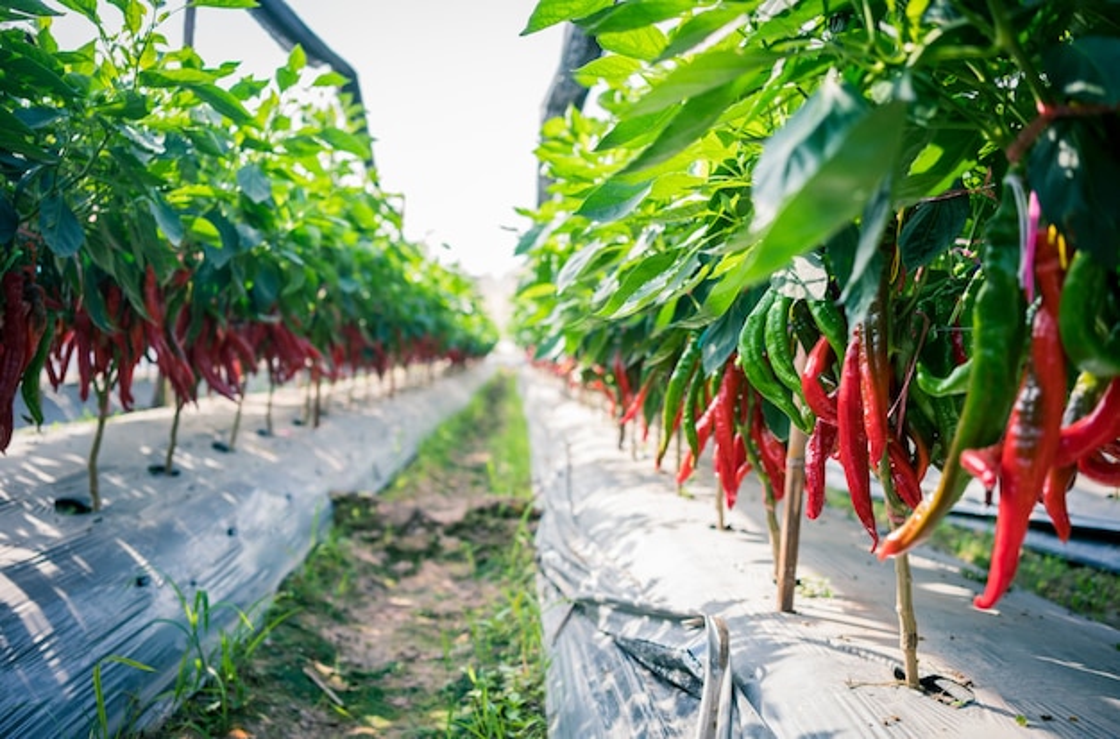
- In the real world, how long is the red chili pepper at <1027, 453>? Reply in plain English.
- Judging from the image, the red chili pepper at <1027, 453> is about 12.0 cm long.
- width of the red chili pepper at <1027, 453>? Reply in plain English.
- The span of the red chili pepper at <1027, 453> from edge to edge is 1.9 cm.
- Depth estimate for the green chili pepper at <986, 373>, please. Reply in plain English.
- By my estimate, the green chili pepper at <986, 373> is 33.0 cm from the camera.
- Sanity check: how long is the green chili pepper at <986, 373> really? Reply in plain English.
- The longest measurement of the green chili pepper at <986, 373> is around 15.3 cm.
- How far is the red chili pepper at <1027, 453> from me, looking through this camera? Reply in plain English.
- Seen from the camera, the red chili pepper at <1027, 453> lies at a depth of 32.4 cm.
